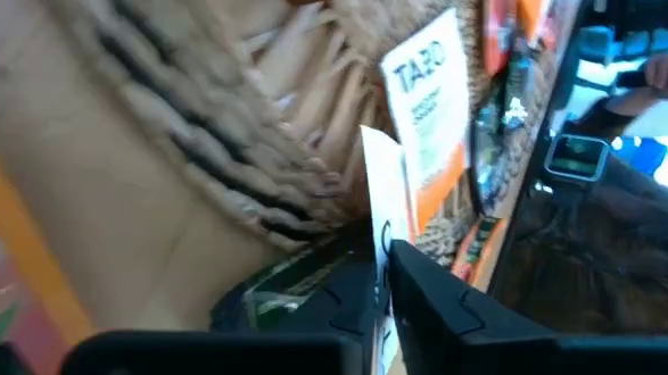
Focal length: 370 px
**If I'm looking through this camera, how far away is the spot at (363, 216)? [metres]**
Somewhere near 0.135m.

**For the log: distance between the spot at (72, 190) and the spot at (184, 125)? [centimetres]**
Around 2.4cm, point to point.

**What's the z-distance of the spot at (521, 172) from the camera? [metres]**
Maybe 0.332m.

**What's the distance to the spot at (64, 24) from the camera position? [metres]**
Looks like 0.062m.

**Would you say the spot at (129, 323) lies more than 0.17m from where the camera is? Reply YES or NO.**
NO

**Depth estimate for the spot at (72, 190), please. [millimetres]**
Roughly 68mm from the viewpoint.

